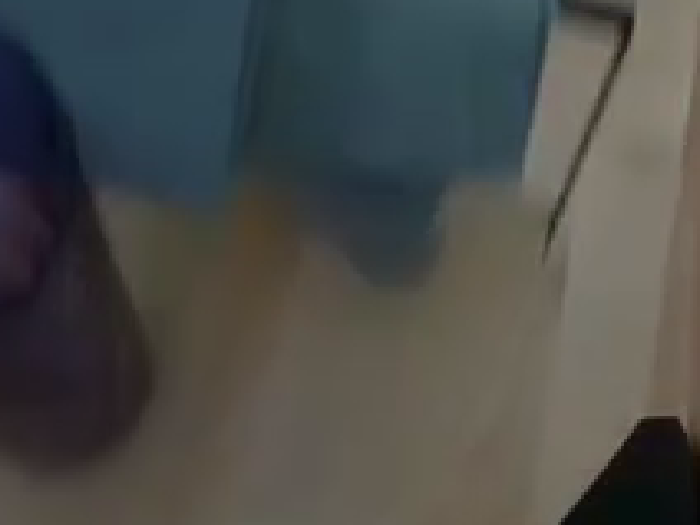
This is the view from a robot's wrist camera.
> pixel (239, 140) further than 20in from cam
no
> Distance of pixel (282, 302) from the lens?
about 0.409m
